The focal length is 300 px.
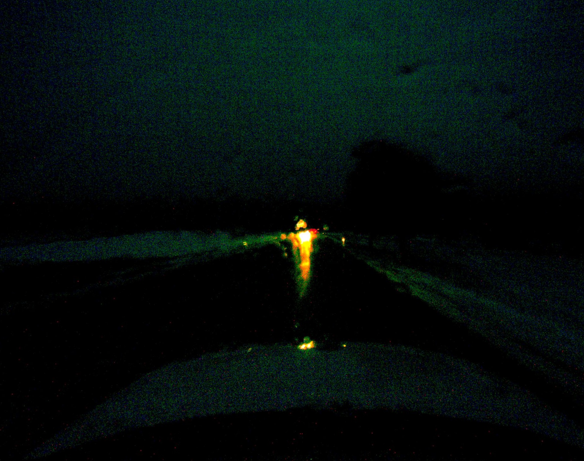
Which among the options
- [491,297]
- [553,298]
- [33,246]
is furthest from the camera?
[33,246]

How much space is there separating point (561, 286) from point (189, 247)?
26.1 metres

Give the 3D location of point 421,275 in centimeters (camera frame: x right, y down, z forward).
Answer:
(460, 159, 1037)

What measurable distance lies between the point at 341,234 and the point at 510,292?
61.9 ft

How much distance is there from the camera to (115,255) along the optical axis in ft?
56.8

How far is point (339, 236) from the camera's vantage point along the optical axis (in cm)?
2721

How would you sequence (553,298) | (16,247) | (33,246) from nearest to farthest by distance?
(553,298)
(16,247)
(33,246)

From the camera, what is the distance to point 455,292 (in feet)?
25.0

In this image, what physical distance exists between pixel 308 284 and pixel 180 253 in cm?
1703

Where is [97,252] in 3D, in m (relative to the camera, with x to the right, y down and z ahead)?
(-11.36, 1.30, 18.38)

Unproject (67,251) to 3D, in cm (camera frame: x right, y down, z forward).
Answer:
(-1300, 121, 1827)

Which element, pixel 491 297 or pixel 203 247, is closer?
pixel 491 297

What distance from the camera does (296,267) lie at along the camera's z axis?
12.6 meters

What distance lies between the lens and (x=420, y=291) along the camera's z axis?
7.13 m

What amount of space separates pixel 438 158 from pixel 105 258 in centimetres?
1865

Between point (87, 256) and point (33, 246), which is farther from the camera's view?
point (33, 246)

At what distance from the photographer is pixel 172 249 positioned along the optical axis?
24.6 metres

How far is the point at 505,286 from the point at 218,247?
1013 inches

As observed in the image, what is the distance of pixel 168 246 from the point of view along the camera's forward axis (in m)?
26.7

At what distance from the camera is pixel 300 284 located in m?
8.63

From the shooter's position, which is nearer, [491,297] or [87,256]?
[491,297]

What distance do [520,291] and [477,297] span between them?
3.40 meters

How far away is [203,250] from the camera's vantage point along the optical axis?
86.0 feet
